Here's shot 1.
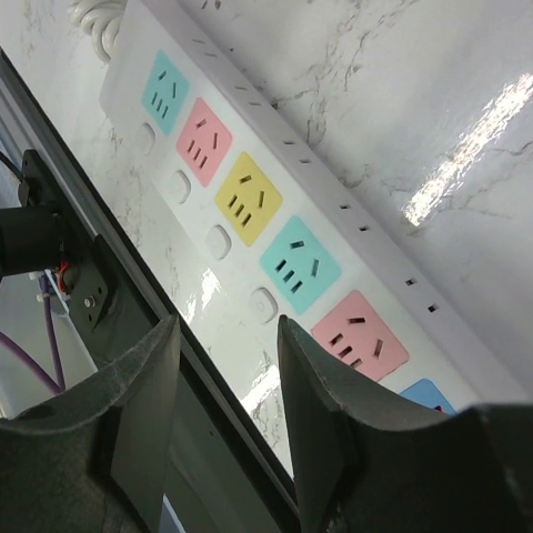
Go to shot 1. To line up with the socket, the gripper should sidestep right.
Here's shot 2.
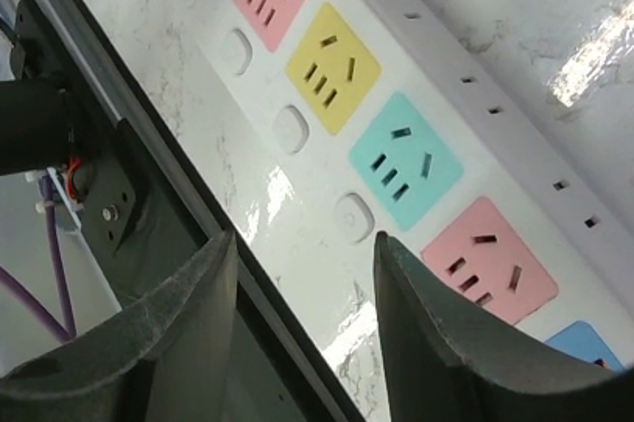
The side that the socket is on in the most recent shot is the right.
